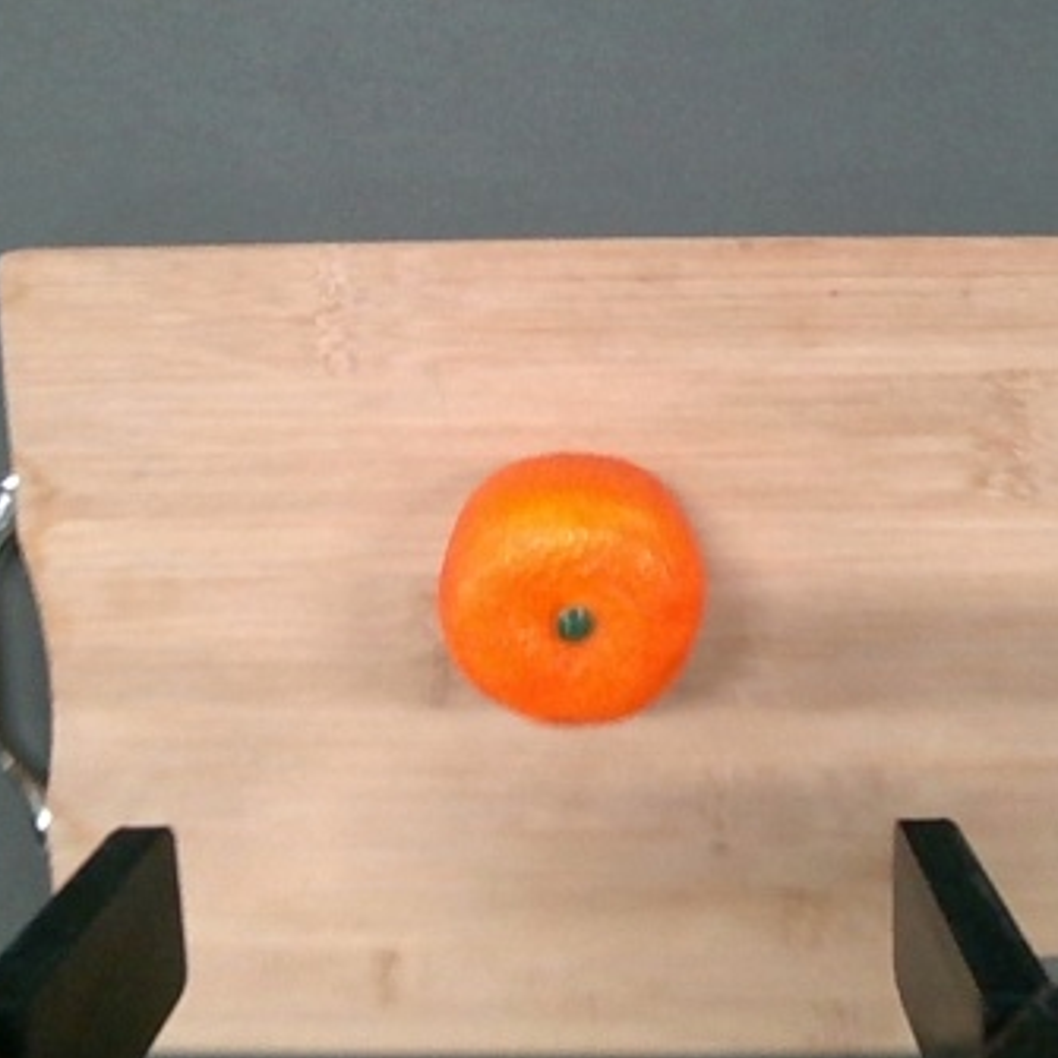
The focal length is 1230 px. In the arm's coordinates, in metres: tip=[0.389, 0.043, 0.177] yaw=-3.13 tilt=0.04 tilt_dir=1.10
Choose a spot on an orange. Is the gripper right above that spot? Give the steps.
Orange: pixel (570, 570)
Where the gripper would land: (586, 639)
Gap right in the image ~ -0.003 m
Gap up in the image ~ 0.017 m
Image right, in the arm's axes = (cos(yaw), sin(yaw)) = (cos(-3.13), sin(-3.13)) = (-1.000, -0.012)
Image up, in the arm's axes = (-sin(yaw), cos(yaw)) = (0.012, -1.000)
Move = gap right * image right + gap up * image up = -0.003 * (-1.000, -0.012) + 0.017 * (0.012, -1.000) = (0.003, -0.017) m
Goal = tip + move = (0.389, 0.043) + (0.003, -0.017) = (0.392, 0.026) m
Length of the move = sqrt(0.003**2 + (-0.017)**2) = 0.017 m
Lined up (within 0.02 m)? 0.017 < 0.02, so yes
